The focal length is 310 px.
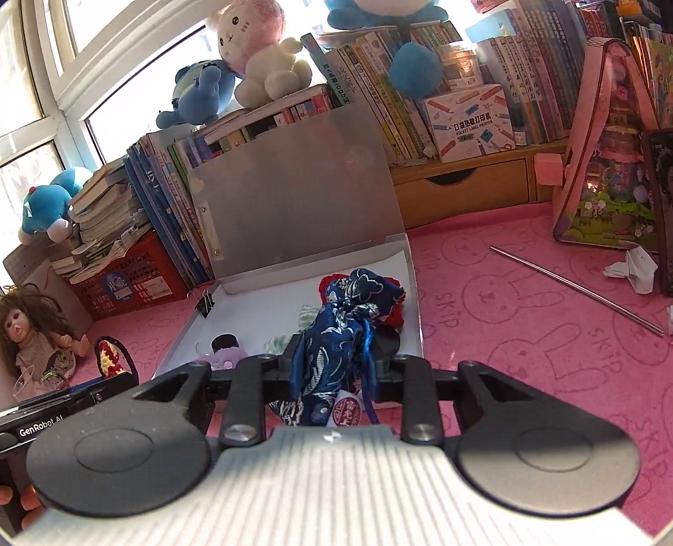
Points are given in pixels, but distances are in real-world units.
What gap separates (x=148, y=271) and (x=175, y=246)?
0.09 metres

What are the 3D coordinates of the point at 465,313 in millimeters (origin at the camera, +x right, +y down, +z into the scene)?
(133, 46, 291)

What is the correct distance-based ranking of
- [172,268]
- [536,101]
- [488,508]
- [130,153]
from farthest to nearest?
[172,268] > [130,153] > [536,101] > [488,508]

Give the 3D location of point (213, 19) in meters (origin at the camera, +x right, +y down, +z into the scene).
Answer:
(-0.241, -0.504, 0.455)

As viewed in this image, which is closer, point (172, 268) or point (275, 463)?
point (275, 463)

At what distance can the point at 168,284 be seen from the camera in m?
0.54

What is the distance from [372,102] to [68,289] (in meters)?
0.81

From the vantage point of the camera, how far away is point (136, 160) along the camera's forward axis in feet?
1.42

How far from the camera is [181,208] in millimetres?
486

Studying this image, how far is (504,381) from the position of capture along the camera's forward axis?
7.1 centimetres

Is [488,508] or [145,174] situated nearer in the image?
[488,508]

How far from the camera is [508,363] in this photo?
0.23 metres

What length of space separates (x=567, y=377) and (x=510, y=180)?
300mm

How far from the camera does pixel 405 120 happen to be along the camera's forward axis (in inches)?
17.11

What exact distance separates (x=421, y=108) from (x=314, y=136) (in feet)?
0.56

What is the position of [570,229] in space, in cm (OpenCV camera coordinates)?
(28.5, -4.6, 29.5)

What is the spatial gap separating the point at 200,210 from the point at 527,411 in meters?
0.51

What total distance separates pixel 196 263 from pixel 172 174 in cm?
16.8

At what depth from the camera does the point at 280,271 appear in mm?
447

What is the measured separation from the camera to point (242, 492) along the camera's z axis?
1.45 inches

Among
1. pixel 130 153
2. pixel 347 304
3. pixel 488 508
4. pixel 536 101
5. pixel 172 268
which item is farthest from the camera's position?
pixel 172 268

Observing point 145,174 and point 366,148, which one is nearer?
point 366,148

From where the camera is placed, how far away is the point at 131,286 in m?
0.56
